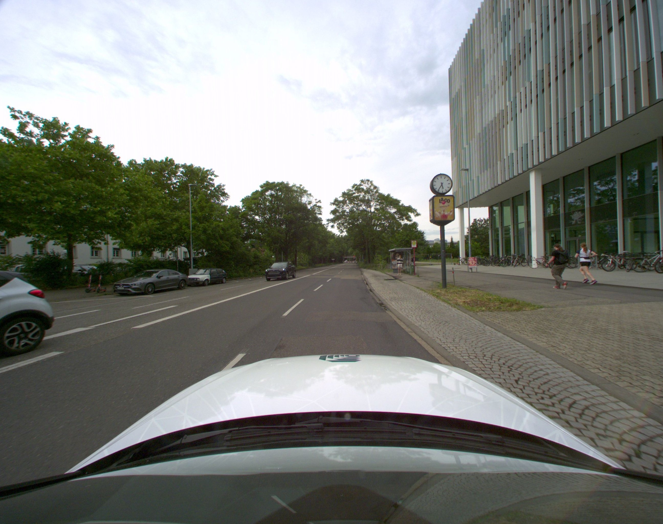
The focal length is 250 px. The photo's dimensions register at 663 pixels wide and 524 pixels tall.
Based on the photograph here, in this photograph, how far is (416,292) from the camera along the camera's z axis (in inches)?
455

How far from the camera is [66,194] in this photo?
49.9 ft

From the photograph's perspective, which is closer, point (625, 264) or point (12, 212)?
point (625, 264)

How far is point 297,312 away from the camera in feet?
25.0

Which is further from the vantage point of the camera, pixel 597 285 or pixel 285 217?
pixel 285 217

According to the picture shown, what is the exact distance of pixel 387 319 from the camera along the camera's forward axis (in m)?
6.62

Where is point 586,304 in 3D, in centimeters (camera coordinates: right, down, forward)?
(669, 117, 663)

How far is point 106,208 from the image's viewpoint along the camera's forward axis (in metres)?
15.7

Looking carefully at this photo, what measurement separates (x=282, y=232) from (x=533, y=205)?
32849mm

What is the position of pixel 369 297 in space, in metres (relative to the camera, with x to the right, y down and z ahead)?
(1.45, 1.60, 10.73)

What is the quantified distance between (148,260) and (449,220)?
87.5ft

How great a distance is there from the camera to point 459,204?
3352 centimetres

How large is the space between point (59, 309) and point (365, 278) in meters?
19.1

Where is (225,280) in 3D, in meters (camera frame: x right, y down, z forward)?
(-9.97, 1.73, 22.42)

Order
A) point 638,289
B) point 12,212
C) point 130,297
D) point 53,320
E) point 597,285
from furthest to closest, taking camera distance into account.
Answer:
point 12,212, point 130,297, point 597,285, point 638,289, point 53,320

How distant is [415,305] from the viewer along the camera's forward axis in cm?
832

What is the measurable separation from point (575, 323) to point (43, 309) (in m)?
10.5

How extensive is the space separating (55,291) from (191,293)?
32.5 feet

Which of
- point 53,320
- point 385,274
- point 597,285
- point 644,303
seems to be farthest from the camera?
point 385,274

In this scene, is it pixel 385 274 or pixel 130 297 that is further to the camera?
pixel 385 274

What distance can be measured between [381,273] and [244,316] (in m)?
22.1

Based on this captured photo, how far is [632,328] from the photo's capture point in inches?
179

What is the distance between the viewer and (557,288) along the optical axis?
969 cm
